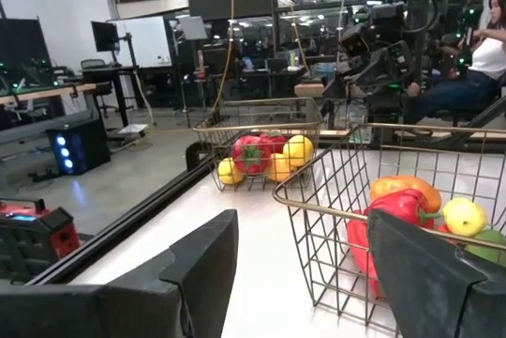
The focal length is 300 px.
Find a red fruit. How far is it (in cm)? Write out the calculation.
Location: (251, 153)
Edge pixels: (231, 155), (270, 155)
Size in pixels = 270 - 231 = 39 px
Physical size ~ 6.7 cm
Depth = focal length * physical size / size in pixels = 300 * 6.7 / 39 = 51.5 cm
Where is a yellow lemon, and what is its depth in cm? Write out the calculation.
Location: (297, 150)
Edge pixels: (288, 140), (309, 161)
Size in pixels = sqrt((309 - 288)**2 + (161 - 140)**2) = 30 px
Physical size ~ 5.4 cm
Depth = focal length * physical size / size in pixels = 300 * 5.4 / 30 = 54.0 cm
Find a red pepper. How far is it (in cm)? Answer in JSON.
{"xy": [404, 203], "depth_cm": 34.1}
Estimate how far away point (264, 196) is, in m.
0.522
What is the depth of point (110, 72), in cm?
351.9
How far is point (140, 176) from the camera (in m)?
2.905
